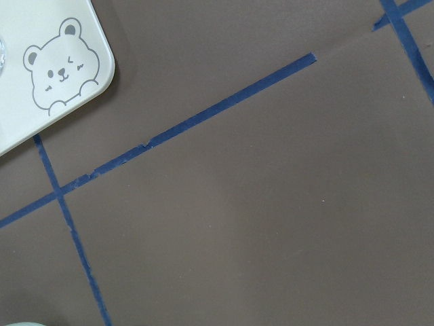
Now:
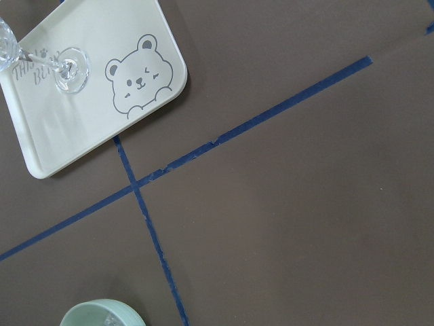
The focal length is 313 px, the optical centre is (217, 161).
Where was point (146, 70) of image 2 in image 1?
[70, 60]
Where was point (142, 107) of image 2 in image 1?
[64, 103]
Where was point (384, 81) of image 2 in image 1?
[329, 82]
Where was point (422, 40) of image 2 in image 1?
[369, 37]
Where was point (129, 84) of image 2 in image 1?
[51, 75]
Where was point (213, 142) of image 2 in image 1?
[145, 145]
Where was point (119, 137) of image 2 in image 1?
[39, 136]
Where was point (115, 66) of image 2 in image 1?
[34, 54]
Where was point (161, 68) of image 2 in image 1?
[85, 58]
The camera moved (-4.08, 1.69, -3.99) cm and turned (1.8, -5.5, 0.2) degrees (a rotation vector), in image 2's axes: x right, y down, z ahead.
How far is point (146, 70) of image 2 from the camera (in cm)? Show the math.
In image 1: (70, 60)
Lens distortion: small
Without the rotation = (70, 60) rotated by (-1.8, 5.5, -0.2) degrees = (106, 75)
Shift in x = 106 - 146 = -40 px
Pixels from centre = 106 - 217 = -111 px
Depth = (focal length × move right - pixels from centre × move ahead) / shift = (313 × (-4.08) - (-111) × (-3.99)) / (-40) = (-1277.04 - 442.89) / (-40) = -1719.93 / (-40) = 43.0 cm
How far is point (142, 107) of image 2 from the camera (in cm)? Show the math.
In image 1: (64, 103)
Lens distortion: small
Without the rotation = (64, 103) rotated by (-1.8, 5.5, -0.2) degrees = (100, 116)
Shift in x = 100 - 142 = -42 px
Pixels from centre = 100 - 217 = -117 px
Depth = (focal length × move right - pixels from centre × move ahead) / shift = (313 × (-4.08) - (-117) × (-3.99)) / (-42) = (-1277.04 - 466.83) / (-42) = -1743.87 / (-42) = 41.5 cm
